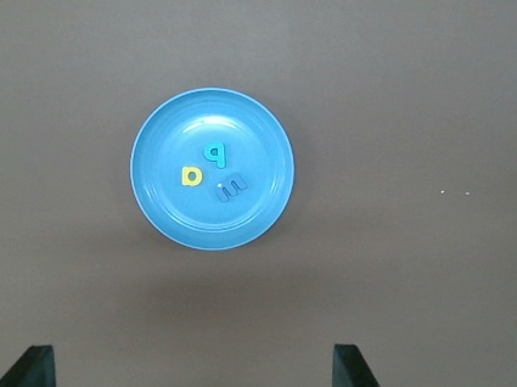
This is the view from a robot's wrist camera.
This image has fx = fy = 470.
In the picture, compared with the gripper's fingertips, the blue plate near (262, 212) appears higher.
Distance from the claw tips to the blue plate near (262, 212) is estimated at 0.426 metres.
